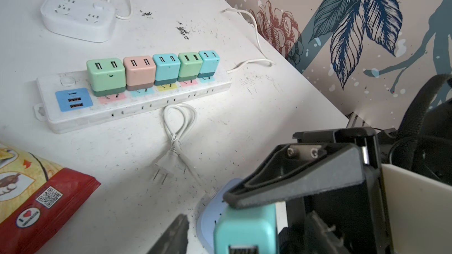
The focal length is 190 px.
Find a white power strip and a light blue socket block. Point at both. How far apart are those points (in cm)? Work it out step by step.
White power strip: at (112, 107), depth ≈ 27.5 cm
Light blue socket block: at (245, 229), depth ≈ 7.6 cm
Difference in the image plane ≈ 20.3 cm
Depth difference = 27.5 − 7.6 = 19.9 cm
Total distance = √(difference in the image plane² + depth difference²) = √(20.3² + 19.9²) = 28.4 cm
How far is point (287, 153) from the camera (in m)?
0.142
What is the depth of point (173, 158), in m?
0.295
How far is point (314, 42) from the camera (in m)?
0.632
